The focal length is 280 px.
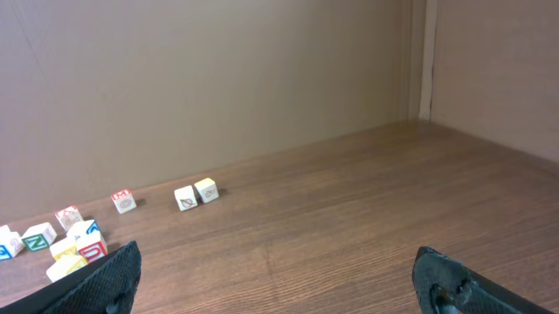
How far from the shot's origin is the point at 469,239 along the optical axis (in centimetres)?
33.5

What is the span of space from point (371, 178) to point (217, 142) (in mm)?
326

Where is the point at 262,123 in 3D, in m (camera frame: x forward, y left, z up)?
(0.628, 0.031, 0.073)

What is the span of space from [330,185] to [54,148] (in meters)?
0.52

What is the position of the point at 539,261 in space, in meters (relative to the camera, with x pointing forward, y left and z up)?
(0.295, -0.276, -0.110)

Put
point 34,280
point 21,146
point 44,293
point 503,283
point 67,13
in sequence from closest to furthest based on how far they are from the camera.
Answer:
point 44,293
point 503,283
point 34,280
point 67,13
point 21,146

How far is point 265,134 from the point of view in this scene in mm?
640

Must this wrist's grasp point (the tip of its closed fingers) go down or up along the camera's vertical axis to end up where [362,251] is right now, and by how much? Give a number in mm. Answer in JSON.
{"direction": "down", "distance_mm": 82}

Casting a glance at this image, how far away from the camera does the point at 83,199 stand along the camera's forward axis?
0.58 meters

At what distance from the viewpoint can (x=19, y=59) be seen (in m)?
0.47

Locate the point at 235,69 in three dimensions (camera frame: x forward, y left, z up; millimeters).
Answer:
(569, 83, 175)

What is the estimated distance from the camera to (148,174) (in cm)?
60.4

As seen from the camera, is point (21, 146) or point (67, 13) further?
point (21, 146)

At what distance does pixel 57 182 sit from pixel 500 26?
0.88 metres

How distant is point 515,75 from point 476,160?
0.532 feet

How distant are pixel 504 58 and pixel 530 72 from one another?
0.169 ft

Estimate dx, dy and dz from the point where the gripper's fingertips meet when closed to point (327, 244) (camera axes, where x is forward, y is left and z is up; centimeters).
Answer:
(27.0, -6.5, -7.9)

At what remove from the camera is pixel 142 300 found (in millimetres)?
329

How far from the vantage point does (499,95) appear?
526 mm

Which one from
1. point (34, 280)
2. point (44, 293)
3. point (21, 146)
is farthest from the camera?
point (21, 146)

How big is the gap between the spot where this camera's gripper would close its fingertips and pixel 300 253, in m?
0.28

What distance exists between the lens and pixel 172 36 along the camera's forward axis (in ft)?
1.70

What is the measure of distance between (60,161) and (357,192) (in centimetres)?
56.2

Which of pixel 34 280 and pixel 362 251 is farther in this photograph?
pixel 34 280

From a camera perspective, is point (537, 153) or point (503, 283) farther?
point (537, 153)

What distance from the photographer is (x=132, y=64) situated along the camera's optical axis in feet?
1.70

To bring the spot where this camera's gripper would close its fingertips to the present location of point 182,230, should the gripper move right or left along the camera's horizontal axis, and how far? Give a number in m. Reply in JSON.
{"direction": "left", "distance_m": 0.146}
